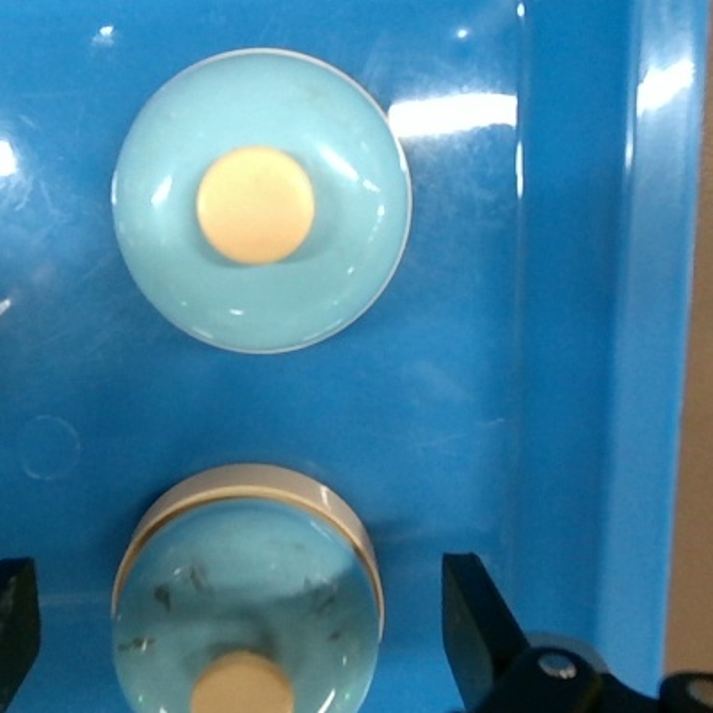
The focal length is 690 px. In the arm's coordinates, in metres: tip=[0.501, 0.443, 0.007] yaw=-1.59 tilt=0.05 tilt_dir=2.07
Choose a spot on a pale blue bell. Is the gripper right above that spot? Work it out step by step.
Pale blue bell: pixel (251, 607)
Going straight down, the gripper lands at: (240, 567)
Error right in the picture: about 0.005 m
Error up in the picture: about 0.007 m, after correcting for the viewing angle (in raw pixels, the point is below the landing spot)
Picture right, in the arm's axes = (cos(yaw), sin(yaw)) = (cos(-1.59), sin(-1.59)) = (-0.019, -1.000)
Picture up, in the arm's axes = (-sin(yaw), cos(yaw)) = (1.000, -0.019)
Move = error right * picture right + error up * picture up = 0.005 * (-0.019, -1.000) + 0.007 * (1.000, -0.019) = (0.007, -0.005) m
Goal = tip + move = (0.501, 0.443) + (0.007, -0.005) = (0.508, 0.438) m
Length of the move = sqrt(0.007^2 + (-0.005)^2) = 0.009 m
Lined up (within 0.02 m)? 0.009 < 0.02, so yes
